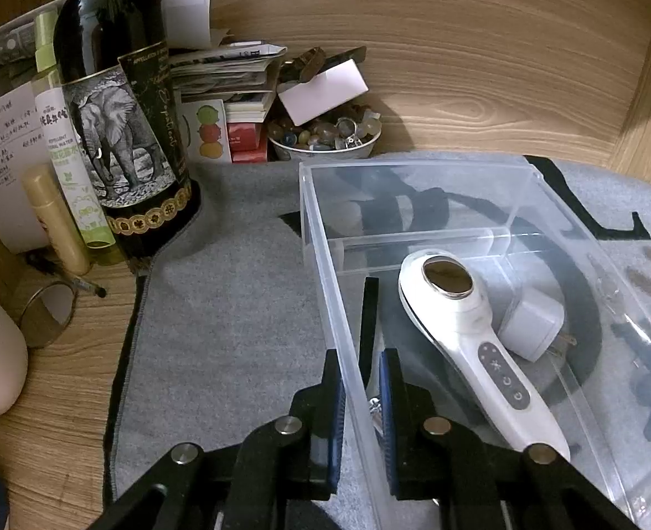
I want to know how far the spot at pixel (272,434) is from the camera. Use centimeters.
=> about 7.4 centimeters
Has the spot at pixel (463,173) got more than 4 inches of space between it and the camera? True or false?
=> true
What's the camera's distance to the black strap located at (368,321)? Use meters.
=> about 0.198 meters
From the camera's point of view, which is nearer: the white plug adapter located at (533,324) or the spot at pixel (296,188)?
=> the white plug adapter located at (533,324)
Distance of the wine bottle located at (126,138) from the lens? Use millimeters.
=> about 158 millimeters
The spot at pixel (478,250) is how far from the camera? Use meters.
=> about 0.239 meters
